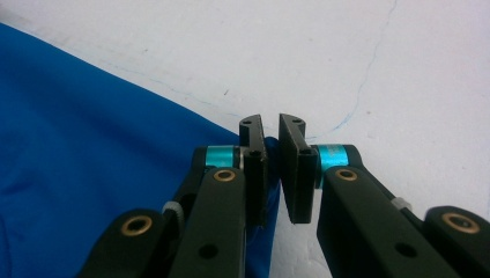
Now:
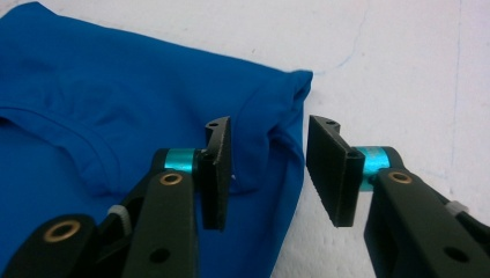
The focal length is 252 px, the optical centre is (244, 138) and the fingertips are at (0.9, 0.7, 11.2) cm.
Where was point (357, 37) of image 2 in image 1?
[363, 85]
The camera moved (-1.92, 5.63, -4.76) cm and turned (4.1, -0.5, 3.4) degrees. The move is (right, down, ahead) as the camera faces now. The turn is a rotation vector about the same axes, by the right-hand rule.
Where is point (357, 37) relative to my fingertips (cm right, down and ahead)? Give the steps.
In image 1: (363, 85)
Lens distortion: small
Without the rotation = (363, 85) rotated by (-4.1, 0.5, -3.4) degrees = (361, 96)
Disparity in y = 96 - 37 = 59 px
Pixels from centre = 96 - 138 = -42 px
Depth = (focal length * move down - pixels from centre * move ahead) / disparity = (252 * 5.63 - (-42) * (-4.76)) / 59 = (1418.76 - 199.92) / 59 = 1218.84 / 59 = 20.7 cm
Right of the camera = (x - centre x) * depth / focal length = (357 - 244) * 20.7 / 252 = 9.3 cm
Down from the camera = (y - centre y) * depth / focal length = (37 - 138) * 20.7 / 252 = -8.3 cm
Offset = (right, down, depth) - fingertips = (9.3, -8.3, 20.7) - (0.9, 0.7, 11.2) = (8.4, -9.0, 9.5) cm
Between the fingers? no
